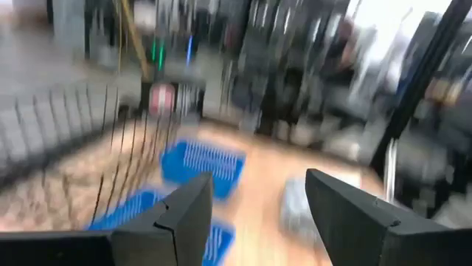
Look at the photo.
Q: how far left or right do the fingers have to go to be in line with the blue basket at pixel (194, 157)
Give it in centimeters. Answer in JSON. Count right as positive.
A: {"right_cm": -10.7}
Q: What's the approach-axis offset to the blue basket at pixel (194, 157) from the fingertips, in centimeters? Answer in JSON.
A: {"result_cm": 37.6}
